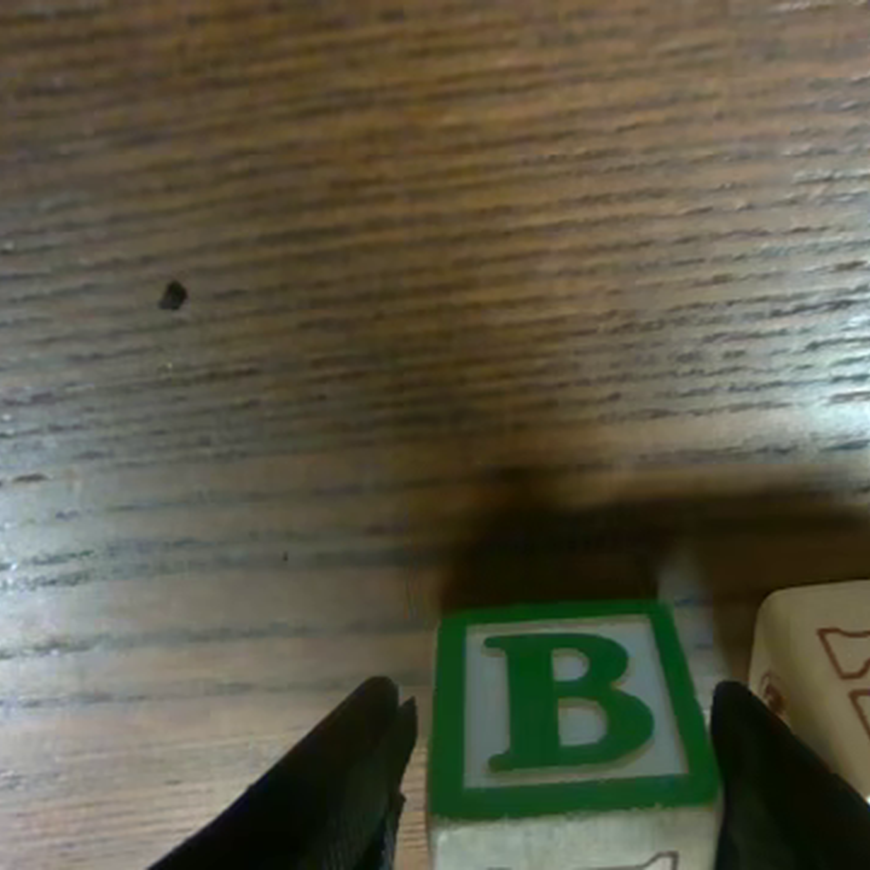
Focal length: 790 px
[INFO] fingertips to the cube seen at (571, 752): 1.6 cm
